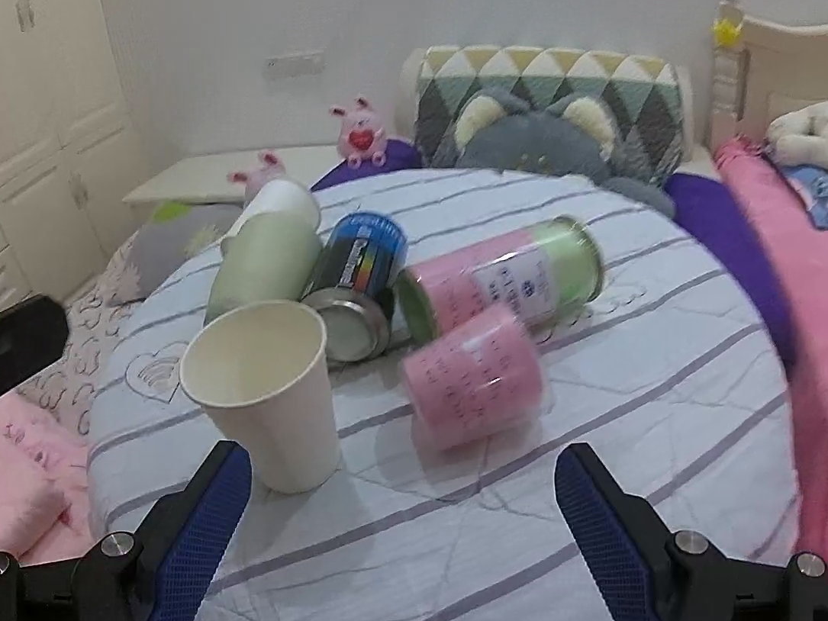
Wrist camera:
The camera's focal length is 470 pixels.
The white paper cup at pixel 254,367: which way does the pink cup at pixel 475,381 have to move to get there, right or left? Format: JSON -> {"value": "left"}
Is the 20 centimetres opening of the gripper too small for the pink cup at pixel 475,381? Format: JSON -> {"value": false}
